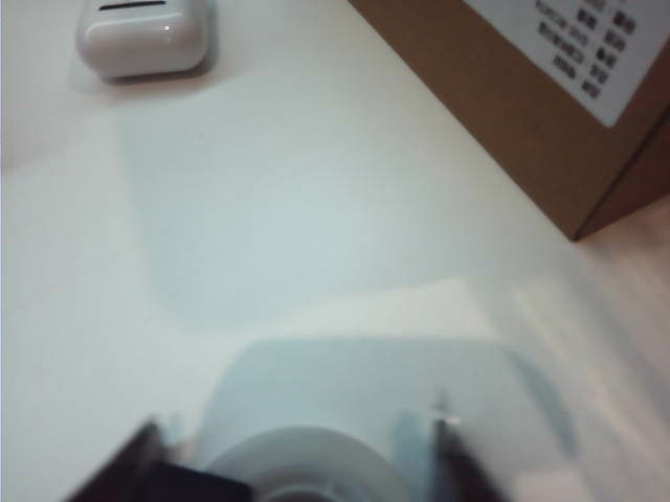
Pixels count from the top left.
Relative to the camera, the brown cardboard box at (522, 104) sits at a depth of 126 mm.
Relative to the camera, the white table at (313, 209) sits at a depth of 140 mm.
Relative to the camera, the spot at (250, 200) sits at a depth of 142 mm.
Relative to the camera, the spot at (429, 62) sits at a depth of 157 mm.
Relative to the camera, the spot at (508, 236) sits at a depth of 135 mm.
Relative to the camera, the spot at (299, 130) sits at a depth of 156 mm.
